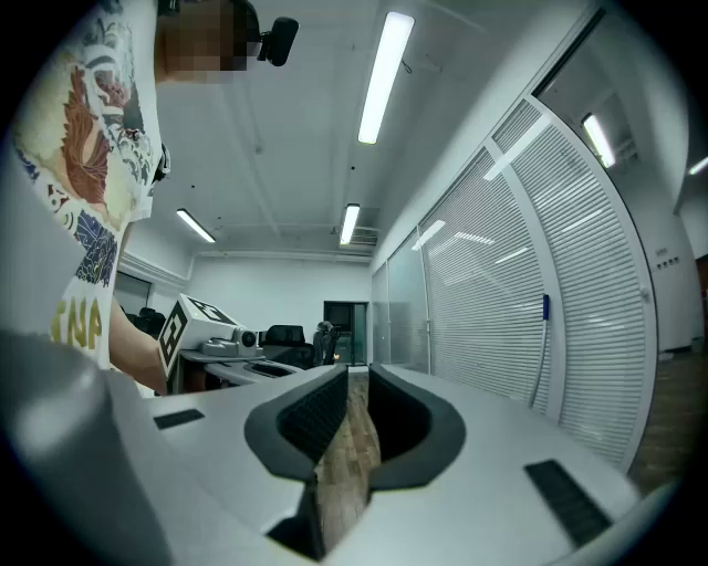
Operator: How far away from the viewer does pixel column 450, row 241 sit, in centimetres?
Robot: It's roughly 151.0 cm from the lens.
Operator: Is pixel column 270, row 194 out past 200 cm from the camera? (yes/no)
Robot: Yes
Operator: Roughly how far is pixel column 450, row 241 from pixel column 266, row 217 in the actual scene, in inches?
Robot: roughly 151.0 in
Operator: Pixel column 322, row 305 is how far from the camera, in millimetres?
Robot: Close to 4561 mm.
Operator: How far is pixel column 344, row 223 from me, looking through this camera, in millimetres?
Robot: 2976 mm or so.
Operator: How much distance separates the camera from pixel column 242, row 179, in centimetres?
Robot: The camera is 251.4 cm from pixel column 242, row 179.
